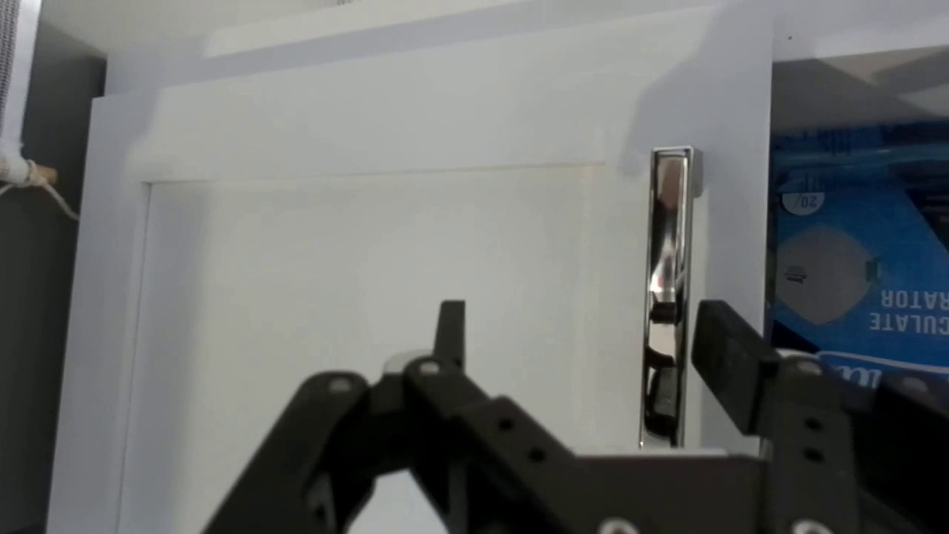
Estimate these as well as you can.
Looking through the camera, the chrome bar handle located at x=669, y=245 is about 18 centimeters away.
